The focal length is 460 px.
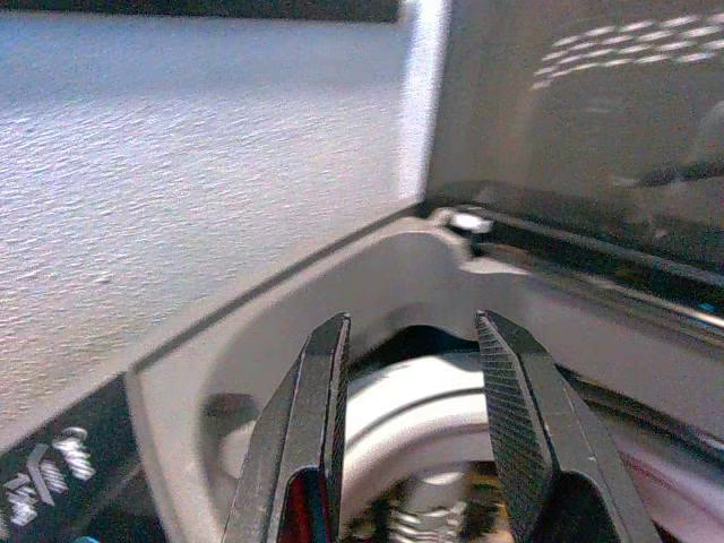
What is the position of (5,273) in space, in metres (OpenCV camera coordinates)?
(-0.247, 0.006, 0.315)

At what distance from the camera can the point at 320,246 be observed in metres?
0.352

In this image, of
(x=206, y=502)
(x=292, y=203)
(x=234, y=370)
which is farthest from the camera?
(x=292, y=203)

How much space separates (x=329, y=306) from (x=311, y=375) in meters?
0.267

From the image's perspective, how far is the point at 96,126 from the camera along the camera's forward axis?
32.9 centimetres

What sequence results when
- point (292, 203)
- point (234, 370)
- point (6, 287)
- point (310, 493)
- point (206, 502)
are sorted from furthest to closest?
point (292, 203) > point (6, 287) > point (234, 370) > point (206, 502) > point (310, 493)

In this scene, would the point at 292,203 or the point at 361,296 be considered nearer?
the point at 361,296

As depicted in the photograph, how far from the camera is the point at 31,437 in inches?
7.44

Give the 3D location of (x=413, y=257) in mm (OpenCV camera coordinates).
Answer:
(42, -6, 375)

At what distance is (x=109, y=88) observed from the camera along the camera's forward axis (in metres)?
0.328

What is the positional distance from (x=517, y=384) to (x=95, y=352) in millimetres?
392

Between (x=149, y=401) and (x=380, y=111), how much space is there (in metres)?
0.439

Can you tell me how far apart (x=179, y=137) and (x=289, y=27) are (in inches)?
5.99

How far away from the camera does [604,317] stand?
1.022ft

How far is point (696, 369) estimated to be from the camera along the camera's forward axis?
28.3 centimetres

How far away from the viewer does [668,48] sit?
27.5 centimetres

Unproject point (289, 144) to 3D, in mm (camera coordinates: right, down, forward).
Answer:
(-76, -125, 474)

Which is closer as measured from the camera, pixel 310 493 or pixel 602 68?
pixel 310 493

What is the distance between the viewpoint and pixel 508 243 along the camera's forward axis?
362 millimetres

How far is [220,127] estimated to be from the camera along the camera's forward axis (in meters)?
0.408

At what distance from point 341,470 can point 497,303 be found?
299 mm

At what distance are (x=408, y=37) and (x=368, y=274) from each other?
335 mm
